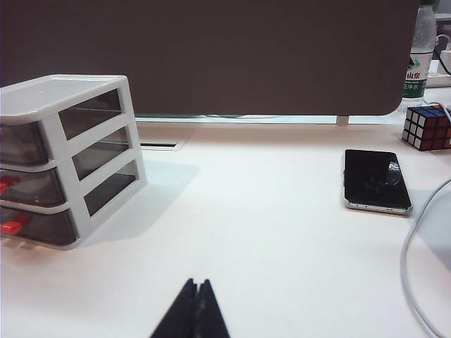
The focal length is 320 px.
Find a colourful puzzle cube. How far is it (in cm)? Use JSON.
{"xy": [426, 130], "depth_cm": 51.9}
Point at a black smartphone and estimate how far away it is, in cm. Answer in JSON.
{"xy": [375, 186], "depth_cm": 42.6}
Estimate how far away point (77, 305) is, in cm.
29.0
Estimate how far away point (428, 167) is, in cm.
48.6
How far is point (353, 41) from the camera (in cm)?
56.8
